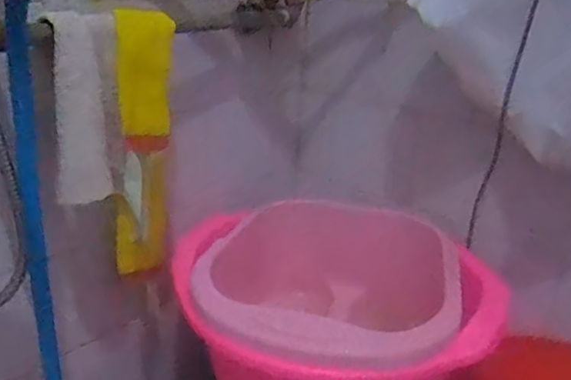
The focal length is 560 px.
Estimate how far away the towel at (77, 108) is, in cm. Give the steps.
Opposite edges: (77, 12), (94, 202)
Physical span: about 20.0 cm
Span in the image = sqrt((94 - 77)^2 + (202 - 12)^2) = 191 px
Depth = focal length * physical span / span in the image = 560 * 20.0 / 191 = 58.6 cm
